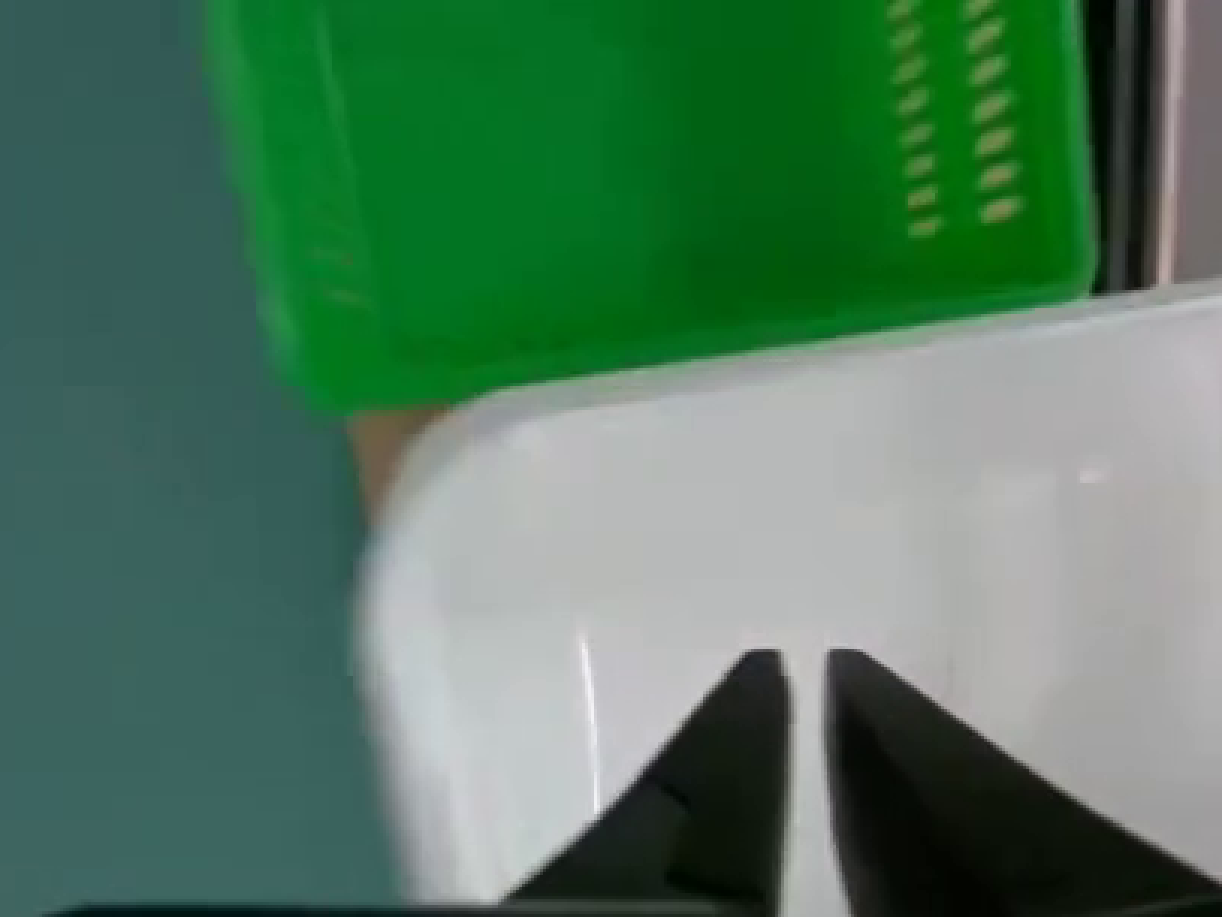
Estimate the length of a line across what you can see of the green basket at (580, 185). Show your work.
Actual span ≈ 16.8 cm
Edges: (245, 205), (1090, 205)
Apparent span = 1090 − 245 = 845 px
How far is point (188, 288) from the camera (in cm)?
24.2
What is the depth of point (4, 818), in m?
0.245
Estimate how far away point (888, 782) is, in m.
0.082
